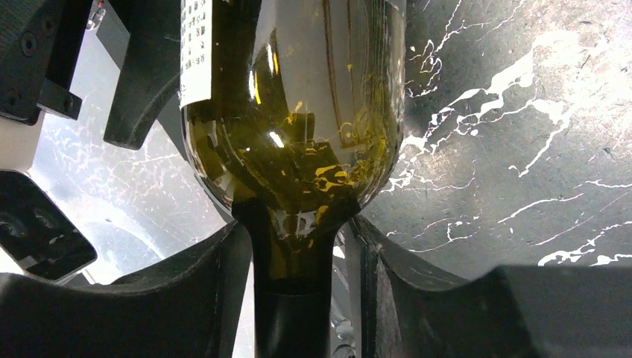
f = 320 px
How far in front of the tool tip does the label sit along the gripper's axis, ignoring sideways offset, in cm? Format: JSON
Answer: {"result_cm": 1.2}
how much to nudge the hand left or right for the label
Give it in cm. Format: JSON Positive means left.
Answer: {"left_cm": 2.6}
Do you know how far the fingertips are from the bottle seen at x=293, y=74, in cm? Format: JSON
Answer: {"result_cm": 7.8}
